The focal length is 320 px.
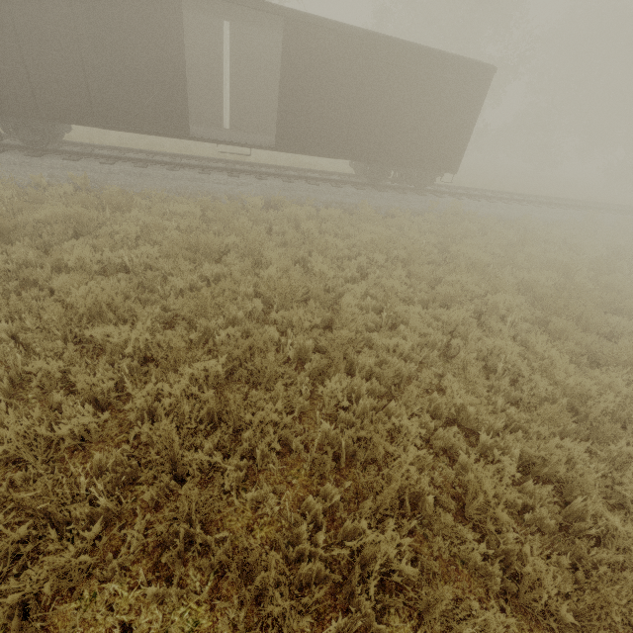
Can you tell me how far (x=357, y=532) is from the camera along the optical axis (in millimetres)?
3000

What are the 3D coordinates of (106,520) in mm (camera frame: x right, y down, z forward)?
(-1981, 1925, 2982)

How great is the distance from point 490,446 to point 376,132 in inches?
448

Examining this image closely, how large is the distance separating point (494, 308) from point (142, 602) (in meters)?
7.56

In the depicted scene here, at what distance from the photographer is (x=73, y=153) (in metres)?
10.4

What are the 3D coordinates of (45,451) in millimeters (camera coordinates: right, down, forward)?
(-2865, 1425, 3340)

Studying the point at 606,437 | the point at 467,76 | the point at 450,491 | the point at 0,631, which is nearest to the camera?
the point at 0,631

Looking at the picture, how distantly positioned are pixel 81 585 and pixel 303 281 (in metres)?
5.59

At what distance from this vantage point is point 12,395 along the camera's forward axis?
153 inches

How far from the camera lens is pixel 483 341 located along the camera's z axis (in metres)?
6.04

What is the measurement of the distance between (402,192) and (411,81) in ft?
13.2

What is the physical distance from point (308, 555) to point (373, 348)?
3.36 meters

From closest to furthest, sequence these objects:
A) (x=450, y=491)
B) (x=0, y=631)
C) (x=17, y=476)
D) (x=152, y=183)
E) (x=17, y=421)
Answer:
(x=0, y=631) < (x=17, y=476) < (x=17, y=421) < (x=450, y=491) < (x=152, y=183)

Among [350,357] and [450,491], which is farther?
[350,357]

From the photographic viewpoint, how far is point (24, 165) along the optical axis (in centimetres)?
948

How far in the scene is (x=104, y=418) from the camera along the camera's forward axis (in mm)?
3457

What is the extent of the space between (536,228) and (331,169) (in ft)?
34.3

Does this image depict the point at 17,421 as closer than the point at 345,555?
No

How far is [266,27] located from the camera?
11.5 metres

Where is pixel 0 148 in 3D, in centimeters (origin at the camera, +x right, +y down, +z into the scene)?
(-979, -519, 980)

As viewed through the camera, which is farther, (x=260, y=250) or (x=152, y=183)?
(x=152, y=183)

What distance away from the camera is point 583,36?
2770cm

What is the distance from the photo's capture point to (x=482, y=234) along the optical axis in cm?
1300
